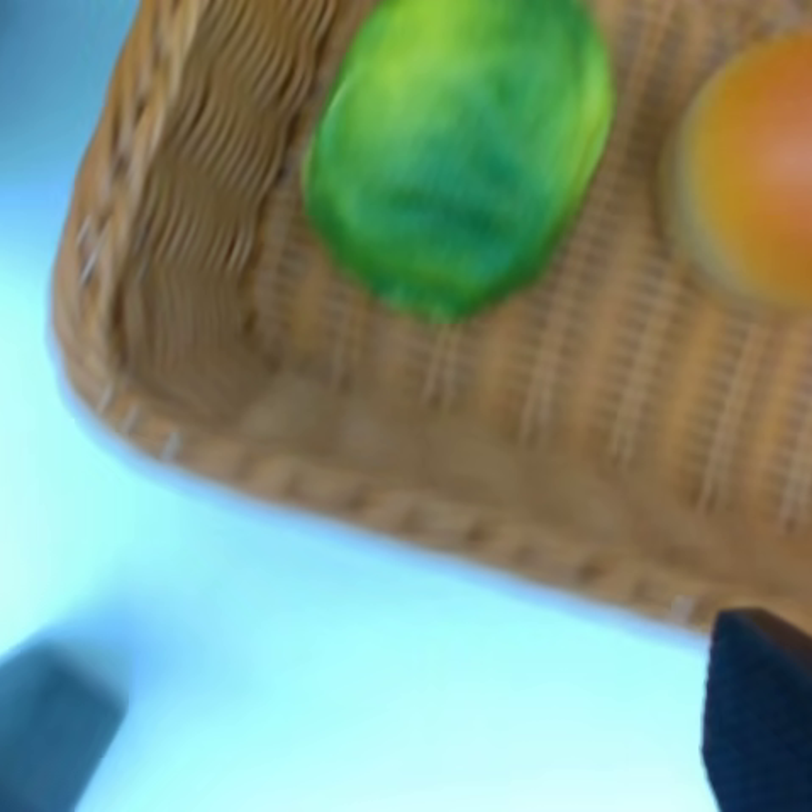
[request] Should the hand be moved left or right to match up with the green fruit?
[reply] right
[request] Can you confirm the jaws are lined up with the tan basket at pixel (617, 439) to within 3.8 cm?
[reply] no
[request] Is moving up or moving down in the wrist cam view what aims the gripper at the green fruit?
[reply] up
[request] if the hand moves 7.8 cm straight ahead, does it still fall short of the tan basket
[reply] yes
